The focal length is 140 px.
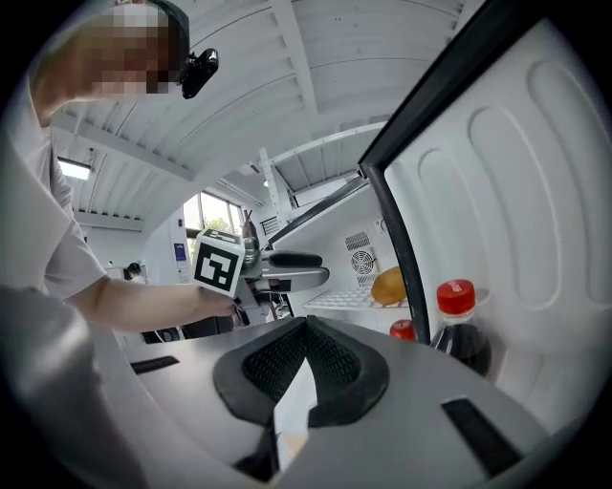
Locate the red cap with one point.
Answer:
[457,297]

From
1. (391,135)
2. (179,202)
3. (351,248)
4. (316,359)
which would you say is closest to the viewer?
(316,359)

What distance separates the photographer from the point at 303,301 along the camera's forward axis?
487mm

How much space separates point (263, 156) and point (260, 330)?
108.5cm

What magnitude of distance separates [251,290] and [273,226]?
21.956 ft

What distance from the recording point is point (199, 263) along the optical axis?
0.152 metres

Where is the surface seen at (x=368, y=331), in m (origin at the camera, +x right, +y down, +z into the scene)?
(0.038, 0.053, 0.077)

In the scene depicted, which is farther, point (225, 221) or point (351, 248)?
point (225, 221)

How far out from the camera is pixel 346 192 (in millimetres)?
248

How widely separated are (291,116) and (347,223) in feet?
5.945

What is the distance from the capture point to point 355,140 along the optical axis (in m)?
0.863

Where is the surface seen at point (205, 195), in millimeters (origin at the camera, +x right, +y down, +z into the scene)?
(-3592, -1810, 4359)

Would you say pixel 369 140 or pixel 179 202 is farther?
pixel 179 202

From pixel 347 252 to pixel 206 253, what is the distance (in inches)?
17.25

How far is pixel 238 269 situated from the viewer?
0.531 ft

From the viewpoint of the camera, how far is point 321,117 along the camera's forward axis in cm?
137.2

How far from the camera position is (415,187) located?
11.3 centimetres

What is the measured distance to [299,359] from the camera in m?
0.092
